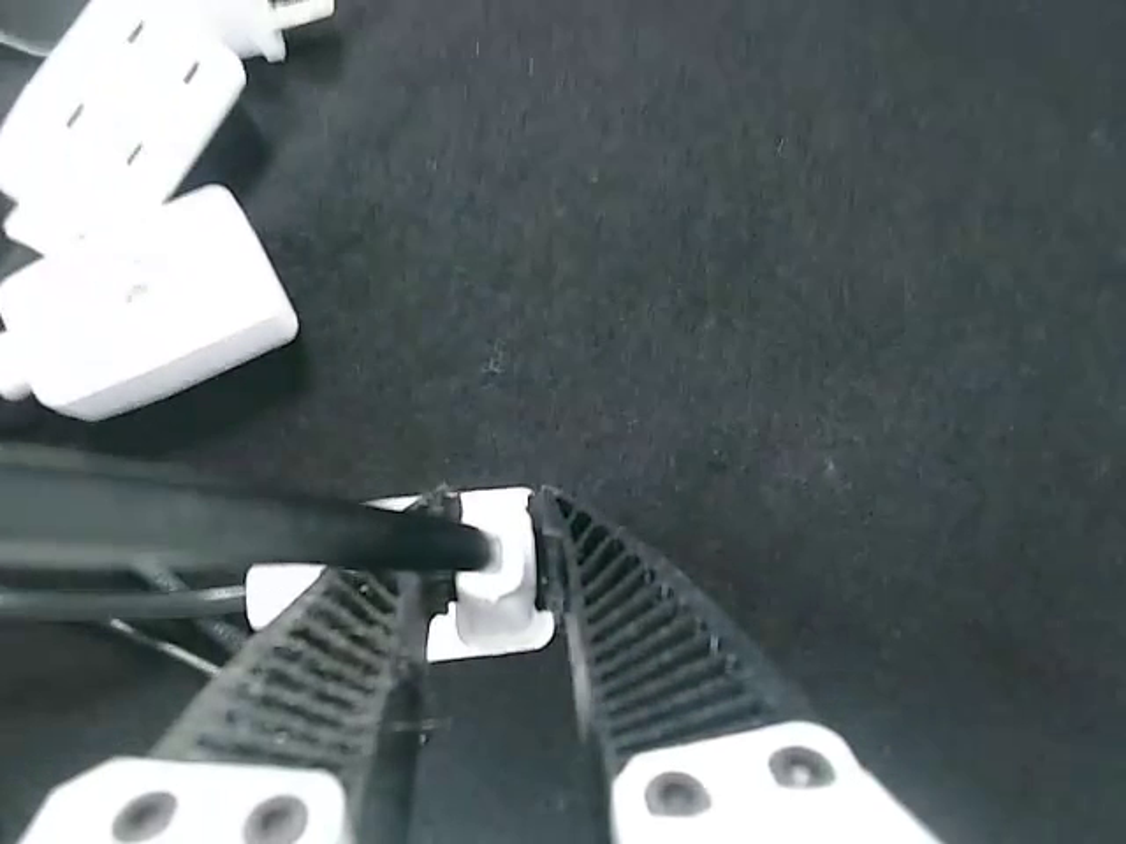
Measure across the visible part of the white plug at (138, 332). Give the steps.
Real span ≈ 3.3 cm
Opposite edges: (98, 235), (165, 396)
Span in pixels = √((165 − 98)² + (396 − 235)²) = 174 px
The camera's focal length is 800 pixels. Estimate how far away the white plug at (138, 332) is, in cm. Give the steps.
Depth = focal length × real span / span in pixels = 800 × 3.3 / 174 = 15.2 cm
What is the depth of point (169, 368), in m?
0.16
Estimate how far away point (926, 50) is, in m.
0.20
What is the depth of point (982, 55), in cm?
20.2
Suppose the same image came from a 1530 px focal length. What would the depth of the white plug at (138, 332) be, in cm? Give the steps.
Depth = focal length × real span / span in pixels = 1530 × 3.3 / 174 = 29.0 cm
